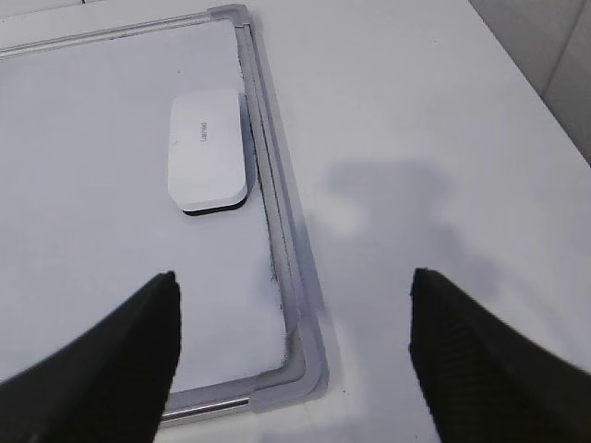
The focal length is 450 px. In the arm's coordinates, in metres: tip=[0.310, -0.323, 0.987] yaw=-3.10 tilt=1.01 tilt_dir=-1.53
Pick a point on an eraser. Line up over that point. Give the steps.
Eraser: pixel (208, 152)
Going straight down, the gripper lands at: (292, 414)
Gap right in the image ~ -0.066 m
Gap up in the image ~ 0.198 m
Image right, in the arm's axes = (cos(yaw), sin(yaw)) = (cos(-3.10), sin(-3.10)) = (-0.999, -0.042)
Image up, in the arm's axes = (-sin(yaw), cos(yaw)) = (0.042, -0.999)
Move = gap right * image right + gap up * image up = -0.066 * (-0.999, -0.042) + 0.198 * (0.042, -0.999) = (0.074, -0.195) m
New position = tip + move = (0.310, -0.323) + (0.074, -0.195) = (0.384, -0.518) m
Length of the move = sqrt(0.074**2 + (-0.195)**2) = 0.209 m
Lined up before the move (within 0.02 m)? 0.209 >= 0.02, so no
